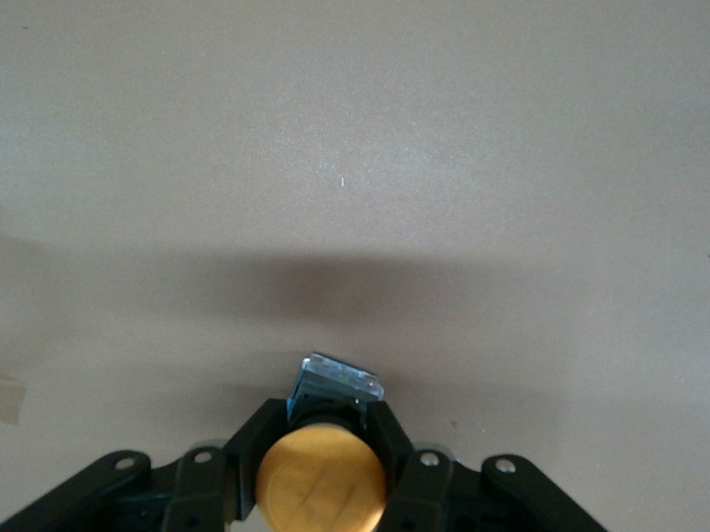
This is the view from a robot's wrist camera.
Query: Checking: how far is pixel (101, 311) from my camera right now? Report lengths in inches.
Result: 7.9 in.
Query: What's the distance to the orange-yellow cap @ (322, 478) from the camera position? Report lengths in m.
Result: 0.123 m.
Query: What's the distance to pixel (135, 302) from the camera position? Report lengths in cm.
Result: 19.9 cm.
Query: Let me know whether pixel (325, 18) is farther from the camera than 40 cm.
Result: No.
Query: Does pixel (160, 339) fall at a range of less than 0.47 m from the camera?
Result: Yes.
